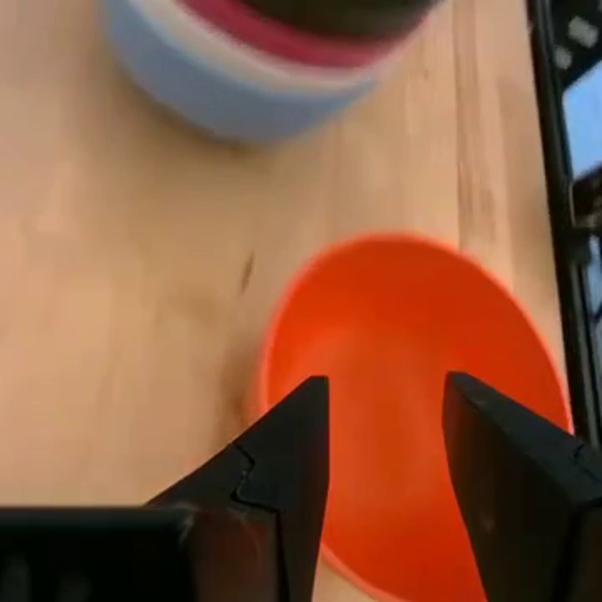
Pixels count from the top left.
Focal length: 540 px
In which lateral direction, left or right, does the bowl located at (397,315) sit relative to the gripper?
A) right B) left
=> A)
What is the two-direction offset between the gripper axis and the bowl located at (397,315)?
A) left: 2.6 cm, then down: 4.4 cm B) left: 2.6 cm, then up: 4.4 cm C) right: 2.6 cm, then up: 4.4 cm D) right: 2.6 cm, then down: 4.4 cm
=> D)
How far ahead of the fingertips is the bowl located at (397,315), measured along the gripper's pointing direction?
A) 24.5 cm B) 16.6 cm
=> B)
